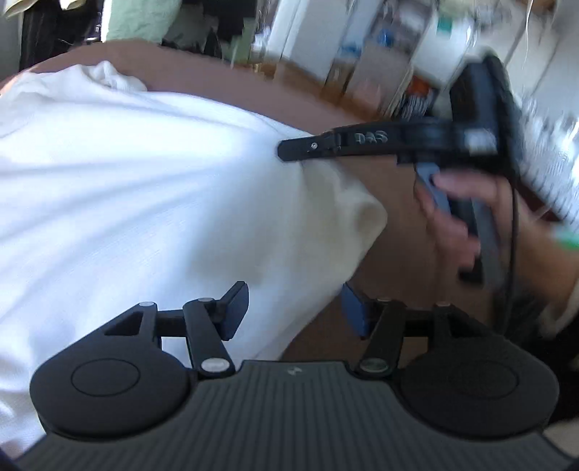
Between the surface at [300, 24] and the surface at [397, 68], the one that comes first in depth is the surface at [397, 68].
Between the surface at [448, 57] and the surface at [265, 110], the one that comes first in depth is the surface at [265, 110].
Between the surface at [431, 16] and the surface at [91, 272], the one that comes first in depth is the surface at [91, 272].
